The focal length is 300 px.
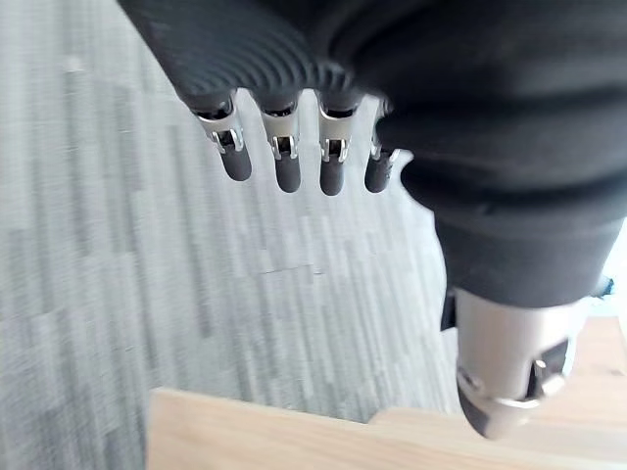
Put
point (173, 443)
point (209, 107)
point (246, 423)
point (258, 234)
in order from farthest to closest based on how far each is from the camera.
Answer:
1. point (258, 234)
2. point (173, 443)
3. point (246, 423)
4. point (209, 107)

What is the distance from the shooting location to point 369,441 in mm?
249

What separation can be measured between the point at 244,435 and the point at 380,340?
0.90 metres

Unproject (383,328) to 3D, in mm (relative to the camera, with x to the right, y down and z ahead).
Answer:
(246, 343, 1194)

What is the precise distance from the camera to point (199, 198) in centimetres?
71.5

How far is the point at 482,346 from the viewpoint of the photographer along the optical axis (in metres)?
0.06

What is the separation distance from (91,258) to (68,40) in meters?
0.43

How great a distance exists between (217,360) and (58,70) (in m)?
0.66

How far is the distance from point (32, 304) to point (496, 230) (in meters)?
0.67

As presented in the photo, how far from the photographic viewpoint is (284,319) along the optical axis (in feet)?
2.76

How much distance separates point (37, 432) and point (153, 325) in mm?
221

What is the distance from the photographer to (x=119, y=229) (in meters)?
0.58

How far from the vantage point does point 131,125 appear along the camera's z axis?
633mm

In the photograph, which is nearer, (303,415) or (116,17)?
(303,415)

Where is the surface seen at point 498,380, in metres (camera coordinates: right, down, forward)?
(0.038, 0.030, 0.064)

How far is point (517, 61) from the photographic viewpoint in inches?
1.43

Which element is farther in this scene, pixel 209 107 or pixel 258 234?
pixel 258 234

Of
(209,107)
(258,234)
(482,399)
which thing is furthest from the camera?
(258,234)

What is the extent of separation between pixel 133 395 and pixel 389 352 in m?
0.91

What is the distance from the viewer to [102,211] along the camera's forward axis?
570 millimetres

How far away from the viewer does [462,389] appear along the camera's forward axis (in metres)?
0.07

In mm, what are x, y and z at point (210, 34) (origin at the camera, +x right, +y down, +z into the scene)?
(-22, -41, 58)
